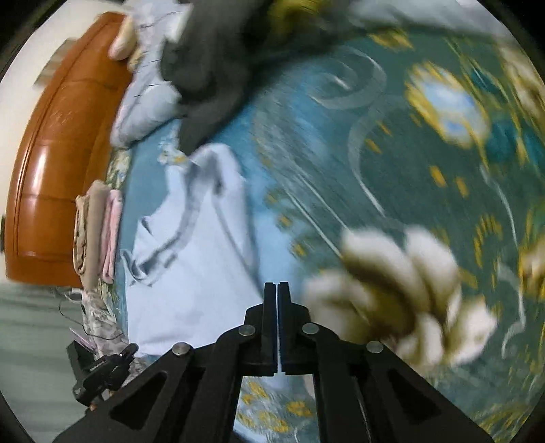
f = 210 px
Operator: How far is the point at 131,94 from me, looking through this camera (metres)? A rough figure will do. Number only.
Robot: 0.44
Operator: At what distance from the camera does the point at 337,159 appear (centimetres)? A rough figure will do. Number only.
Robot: 15
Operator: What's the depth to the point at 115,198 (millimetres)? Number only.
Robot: 487
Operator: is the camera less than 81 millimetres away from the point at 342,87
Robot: No.
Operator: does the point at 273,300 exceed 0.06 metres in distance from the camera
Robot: Yes.
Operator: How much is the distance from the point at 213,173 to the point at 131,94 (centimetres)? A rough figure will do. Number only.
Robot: 57
